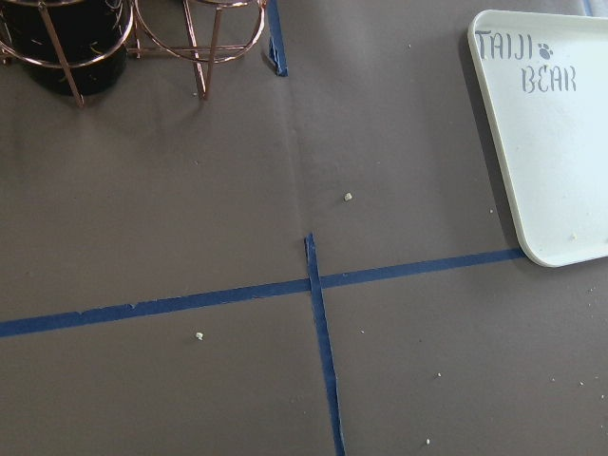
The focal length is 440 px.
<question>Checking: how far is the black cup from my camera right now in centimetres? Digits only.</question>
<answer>25.6</answer>
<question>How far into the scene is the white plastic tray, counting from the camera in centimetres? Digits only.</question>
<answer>47.1</answer>
